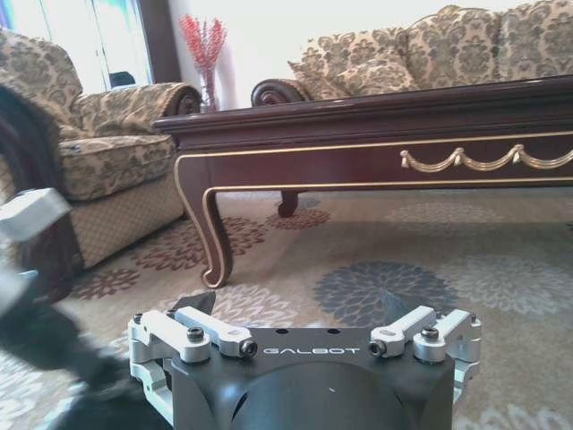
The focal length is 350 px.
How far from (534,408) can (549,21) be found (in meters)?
2.271

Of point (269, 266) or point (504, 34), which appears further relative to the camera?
point (504, 34)

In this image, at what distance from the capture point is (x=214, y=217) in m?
1.004

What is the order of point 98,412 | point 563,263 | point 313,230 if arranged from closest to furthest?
point 98,412, point 563,263, point 313,230

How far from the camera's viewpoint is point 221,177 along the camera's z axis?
941 mm

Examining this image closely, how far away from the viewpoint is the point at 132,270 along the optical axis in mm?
1252

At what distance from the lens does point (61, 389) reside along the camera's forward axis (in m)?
0.713

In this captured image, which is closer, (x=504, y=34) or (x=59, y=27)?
(x=504, y=34)

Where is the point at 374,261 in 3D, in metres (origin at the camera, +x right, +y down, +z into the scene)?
(0.301, 0.143, 1.139)

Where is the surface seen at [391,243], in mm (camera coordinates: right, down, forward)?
(395, 94, 1263)

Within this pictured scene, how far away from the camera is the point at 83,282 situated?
1.198 metres

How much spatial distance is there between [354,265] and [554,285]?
52.0cm

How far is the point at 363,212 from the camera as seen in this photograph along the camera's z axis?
5.356 feet

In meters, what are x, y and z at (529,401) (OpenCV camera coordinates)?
(0.410, 0.306, 0.576)

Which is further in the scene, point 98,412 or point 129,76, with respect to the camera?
point 129,76

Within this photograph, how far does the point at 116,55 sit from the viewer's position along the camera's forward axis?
9.375 ft

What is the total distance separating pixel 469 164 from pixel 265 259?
0.719 meters

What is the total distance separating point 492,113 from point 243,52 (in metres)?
2.581

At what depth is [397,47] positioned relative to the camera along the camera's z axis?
2254 mm

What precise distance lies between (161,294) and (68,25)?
2956 millimetres

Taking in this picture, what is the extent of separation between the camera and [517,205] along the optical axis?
1.510 metres

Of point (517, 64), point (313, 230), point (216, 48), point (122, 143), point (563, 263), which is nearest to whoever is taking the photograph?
point (563, 263)

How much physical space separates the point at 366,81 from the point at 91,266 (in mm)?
1795
